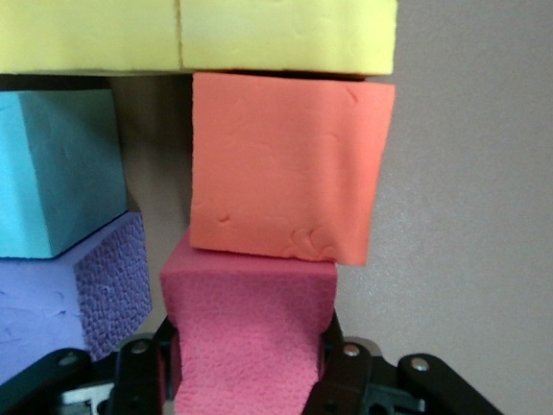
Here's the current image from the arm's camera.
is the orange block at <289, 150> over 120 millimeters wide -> Nope
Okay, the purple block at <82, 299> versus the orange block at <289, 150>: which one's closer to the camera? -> The orange block
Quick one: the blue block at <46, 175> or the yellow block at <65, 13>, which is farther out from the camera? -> The blue block
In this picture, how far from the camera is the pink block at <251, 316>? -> About 127 millimeters
